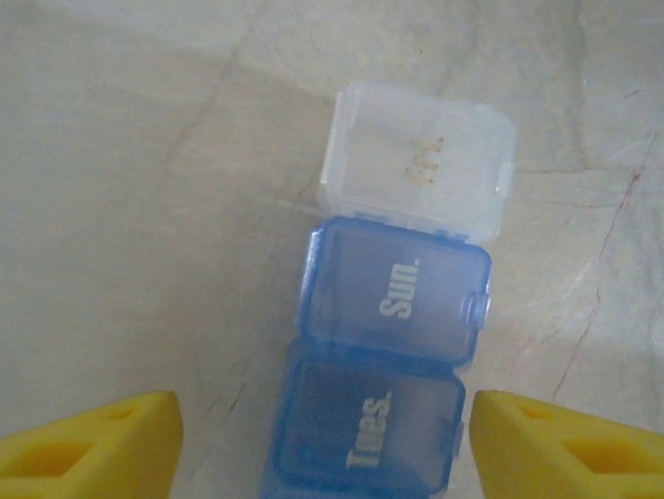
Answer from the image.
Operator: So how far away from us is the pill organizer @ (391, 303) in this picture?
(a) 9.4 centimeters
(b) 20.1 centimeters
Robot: (a)
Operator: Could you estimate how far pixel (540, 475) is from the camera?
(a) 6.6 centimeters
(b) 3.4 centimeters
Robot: (a)
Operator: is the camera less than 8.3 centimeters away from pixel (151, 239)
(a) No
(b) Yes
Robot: (a)
